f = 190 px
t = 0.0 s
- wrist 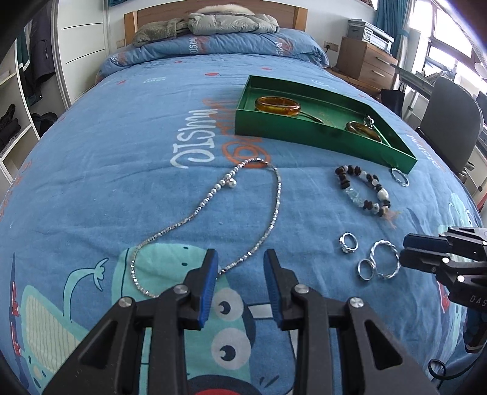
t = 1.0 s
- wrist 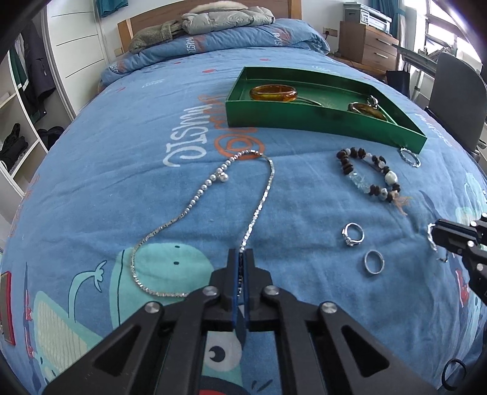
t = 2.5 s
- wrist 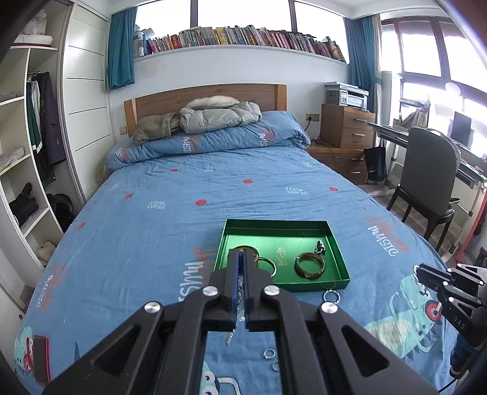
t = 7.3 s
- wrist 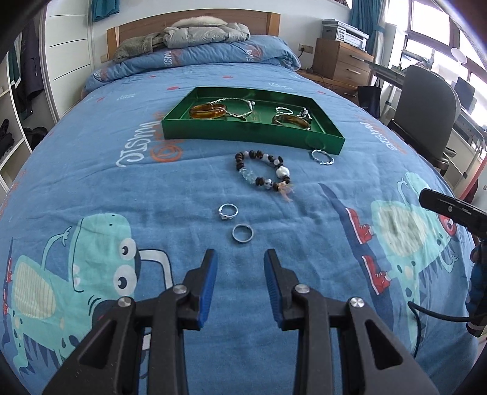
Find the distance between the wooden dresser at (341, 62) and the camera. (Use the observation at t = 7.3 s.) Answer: About 115.7 centimeters
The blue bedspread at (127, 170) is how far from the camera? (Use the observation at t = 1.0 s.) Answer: About 19.1 centimeters
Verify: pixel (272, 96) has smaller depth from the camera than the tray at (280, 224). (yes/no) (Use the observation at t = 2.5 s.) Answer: No
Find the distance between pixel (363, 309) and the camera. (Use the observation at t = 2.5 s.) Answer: About 29.0 centimeters
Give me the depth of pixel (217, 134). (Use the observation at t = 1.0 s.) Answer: About 20.9 centimeters
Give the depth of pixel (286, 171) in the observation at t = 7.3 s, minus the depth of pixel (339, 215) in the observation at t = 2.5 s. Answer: -36.6 centimeters
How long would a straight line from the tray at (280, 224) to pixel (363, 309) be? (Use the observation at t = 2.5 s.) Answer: About 33.0 centimeters
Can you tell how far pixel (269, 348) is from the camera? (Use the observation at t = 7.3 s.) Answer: About 11.7 centimeters
